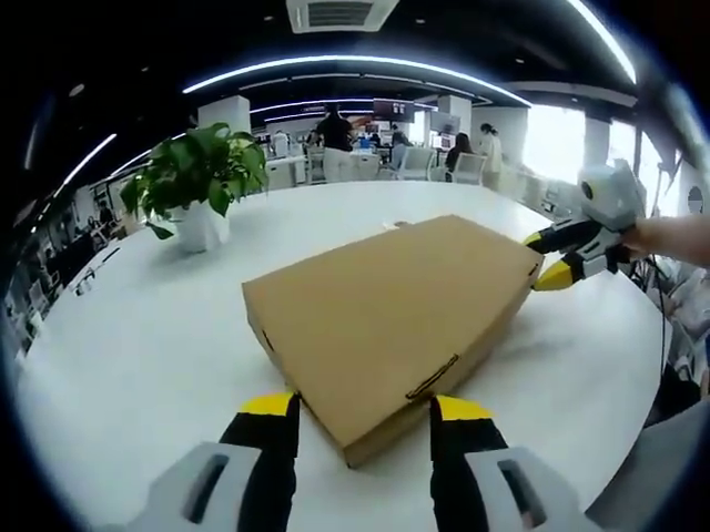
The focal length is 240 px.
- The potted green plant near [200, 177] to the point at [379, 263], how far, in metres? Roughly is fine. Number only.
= 0.41
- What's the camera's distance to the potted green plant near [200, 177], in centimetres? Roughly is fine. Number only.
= 33
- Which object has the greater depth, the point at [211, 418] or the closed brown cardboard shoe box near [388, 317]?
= point at [211, 418]
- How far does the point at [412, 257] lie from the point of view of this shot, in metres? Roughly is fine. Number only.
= 0.20
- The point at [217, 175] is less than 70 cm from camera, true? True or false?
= True
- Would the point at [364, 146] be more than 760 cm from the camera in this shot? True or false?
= False
